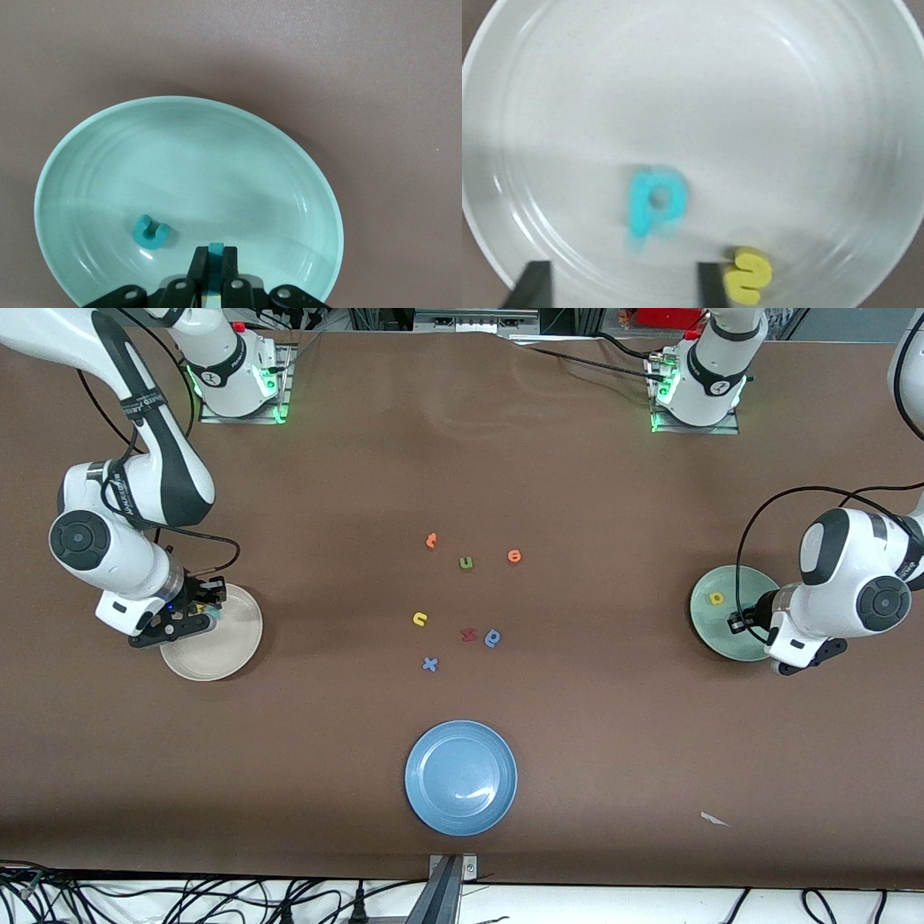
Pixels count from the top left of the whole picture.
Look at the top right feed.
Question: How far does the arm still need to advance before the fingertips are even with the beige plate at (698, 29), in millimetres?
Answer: around 69 millimetres

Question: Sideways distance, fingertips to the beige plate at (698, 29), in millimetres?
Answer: right: 27 millimetres

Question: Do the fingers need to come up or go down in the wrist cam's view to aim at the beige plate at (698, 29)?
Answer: up

